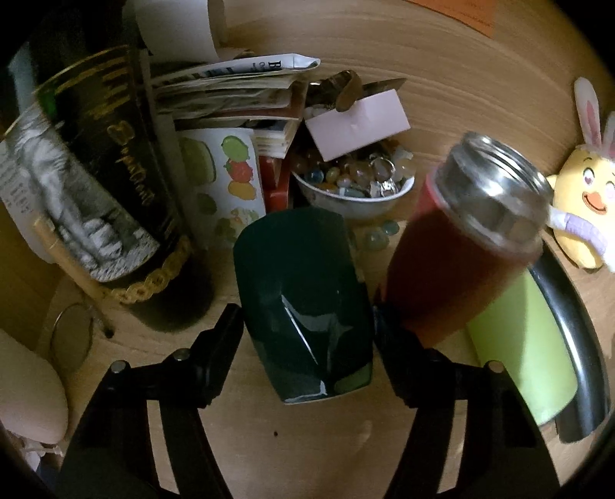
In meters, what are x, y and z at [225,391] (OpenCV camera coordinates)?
(-0.051, 0.090, 0.121)

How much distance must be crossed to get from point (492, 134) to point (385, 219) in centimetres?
19.3

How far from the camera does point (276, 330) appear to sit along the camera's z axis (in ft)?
0.31

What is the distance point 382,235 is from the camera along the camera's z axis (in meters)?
0.20

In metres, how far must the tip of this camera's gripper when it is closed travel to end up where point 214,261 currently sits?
0.10

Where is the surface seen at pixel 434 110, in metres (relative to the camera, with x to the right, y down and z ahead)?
(0.136, -0.147, 0.193)

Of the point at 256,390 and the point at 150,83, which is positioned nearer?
the point at 150,83

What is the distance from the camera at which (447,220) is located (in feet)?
0.22

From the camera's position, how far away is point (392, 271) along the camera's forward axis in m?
0.11

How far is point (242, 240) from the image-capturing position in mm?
122

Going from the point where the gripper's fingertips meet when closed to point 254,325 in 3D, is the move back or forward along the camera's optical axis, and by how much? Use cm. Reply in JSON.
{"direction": "back", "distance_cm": 2.9}

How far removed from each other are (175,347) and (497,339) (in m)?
0.21

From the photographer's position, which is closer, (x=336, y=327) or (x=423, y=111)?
(x=336, y=327)

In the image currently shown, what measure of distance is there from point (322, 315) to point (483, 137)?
99mm

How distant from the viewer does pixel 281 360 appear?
91 millimetres

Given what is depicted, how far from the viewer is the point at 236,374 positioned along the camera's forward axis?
12.9 cm

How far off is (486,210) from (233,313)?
11.0 cm

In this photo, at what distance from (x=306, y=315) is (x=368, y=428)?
91 mm

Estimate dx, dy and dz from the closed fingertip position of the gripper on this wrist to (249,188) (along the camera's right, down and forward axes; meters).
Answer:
(-0.037, -0.073, 0.013)

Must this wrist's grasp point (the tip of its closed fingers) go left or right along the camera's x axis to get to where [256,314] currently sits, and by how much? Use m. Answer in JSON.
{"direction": "left", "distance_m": 0.023}

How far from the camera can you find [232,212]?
16.2 cm

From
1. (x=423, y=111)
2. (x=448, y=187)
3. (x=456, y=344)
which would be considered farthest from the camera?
(x=423, y=111)

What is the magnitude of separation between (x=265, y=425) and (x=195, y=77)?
203 millimetres

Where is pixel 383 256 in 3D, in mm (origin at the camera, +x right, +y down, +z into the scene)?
(64, 7, 191)

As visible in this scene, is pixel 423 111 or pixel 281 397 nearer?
pixel 281 397

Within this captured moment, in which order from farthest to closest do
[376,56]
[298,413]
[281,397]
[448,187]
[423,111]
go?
1. [423,111]
2. [376,56]
3. [298,413]
4. [281,397]
5. [448,187]

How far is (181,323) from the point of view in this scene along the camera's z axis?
140 millimetres
